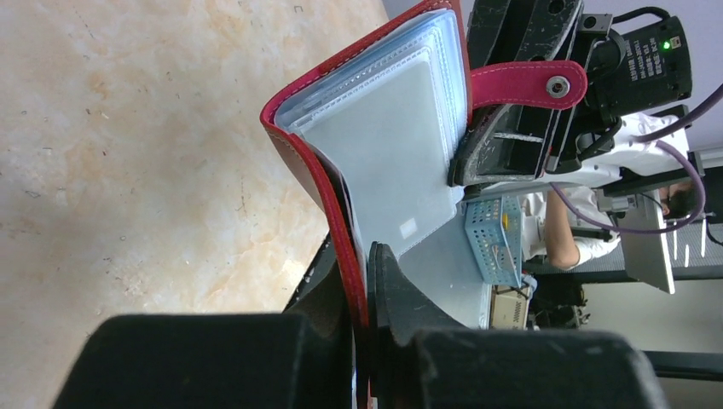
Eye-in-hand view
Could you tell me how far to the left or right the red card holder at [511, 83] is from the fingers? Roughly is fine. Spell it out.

right: six centimetres

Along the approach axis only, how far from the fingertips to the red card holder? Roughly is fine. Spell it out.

six centimetres

